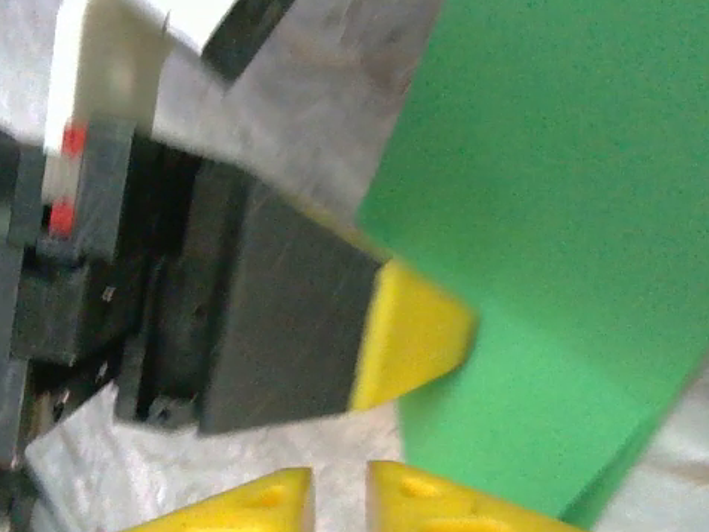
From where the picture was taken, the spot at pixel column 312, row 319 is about 5.0 inches away.
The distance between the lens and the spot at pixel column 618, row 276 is 5.3 inches.
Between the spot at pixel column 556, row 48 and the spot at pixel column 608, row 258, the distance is 2.1 inches.
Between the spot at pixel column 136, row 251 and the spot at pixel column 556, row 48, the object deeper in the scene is the spot at pixel column 556, row 48.
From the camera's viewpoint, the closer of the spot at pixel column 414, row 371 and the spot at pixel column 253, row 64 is the spot at pixel column 414, row 371.
